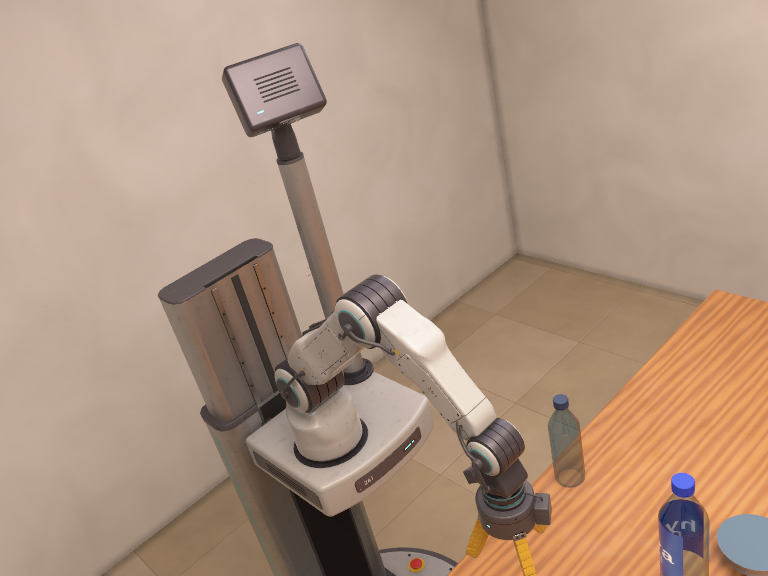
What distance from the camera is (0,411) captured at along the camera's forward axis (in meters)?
2.214

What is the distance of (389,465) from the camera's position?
143.6 cm

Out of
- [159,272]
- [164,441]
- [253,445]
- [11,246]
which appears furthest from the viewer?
[164,441]

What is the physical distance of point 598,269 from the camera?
11.545 feet

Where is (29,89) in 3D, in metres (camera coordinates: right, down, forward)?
(-0.989, -0.554, 2.057)

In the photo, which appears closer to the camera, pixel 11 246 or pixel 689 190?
pixel 11 246

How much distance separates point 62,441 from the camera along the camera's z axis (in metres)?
2.373

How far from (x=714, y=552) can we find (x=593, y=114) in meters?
2.149

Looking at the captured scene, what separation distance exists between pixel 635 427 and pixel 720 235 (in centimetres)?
161.5

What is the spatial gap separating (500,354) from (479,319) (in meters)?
0.297

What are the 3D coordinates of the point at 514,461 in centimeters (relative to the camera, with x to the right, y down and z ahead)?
(18.4, 24.5, 104.1)

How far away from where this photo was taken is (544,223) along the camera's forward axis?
361.8cm

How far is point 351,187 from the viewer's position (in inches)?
116.70

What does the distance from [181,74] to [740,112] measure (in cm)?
195.6

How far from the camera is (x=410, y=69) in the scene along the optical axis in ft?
9.948

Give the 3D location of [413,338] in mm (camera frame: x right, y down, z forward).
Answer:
(41, 71, 1032)

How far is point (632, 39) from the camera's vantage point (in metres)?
2.813

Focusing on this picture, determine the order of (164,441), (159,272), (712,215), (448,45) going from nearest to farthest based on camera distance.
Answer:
(159,272) → (164,441) → (712,215) → (448,45)

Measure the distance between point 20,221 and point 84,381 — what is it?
559mm

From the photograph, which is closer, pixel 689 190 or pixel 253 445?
pixel 253 445

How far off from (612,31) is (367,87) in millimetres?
972

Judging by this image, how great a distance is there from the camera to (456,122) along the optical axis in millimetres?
3301

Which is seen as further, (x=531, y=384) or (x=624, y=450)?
(x=531, y=384)
